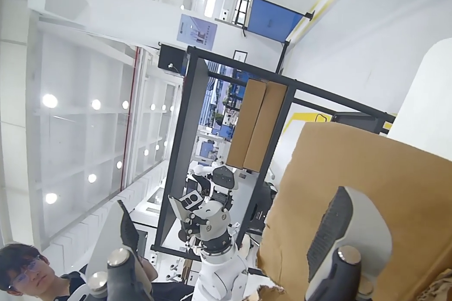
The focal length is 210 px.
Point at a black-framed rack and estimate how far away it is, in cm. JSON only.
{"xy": [198, 75], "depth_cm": 68.9}
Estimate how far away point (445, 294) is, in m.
0.123
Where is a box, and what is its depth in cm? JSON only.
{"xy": [263, 99], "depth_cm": 65.1}
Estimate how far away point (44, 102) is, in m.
3.319
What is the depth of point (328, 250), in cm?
8.3
